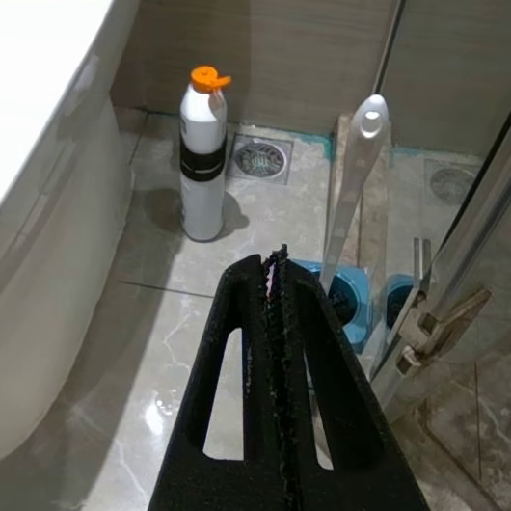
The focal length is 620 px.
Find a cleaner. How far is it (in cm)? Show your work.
Position in the image: (204, 107)
Edges: (179, 152), (226, 154)
Size in the image = √((226 - 179)² + (154 - 152)²) = 47 px
Real size ≈ 6.1 cm
Distance from the camera = focal length × real size / size in the image = 620 × 6.1 / 47 = 80.5 cm
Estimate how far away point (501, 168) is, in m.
0.370
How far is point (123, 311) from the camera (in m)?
0.870
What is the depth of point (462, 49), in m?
0.880
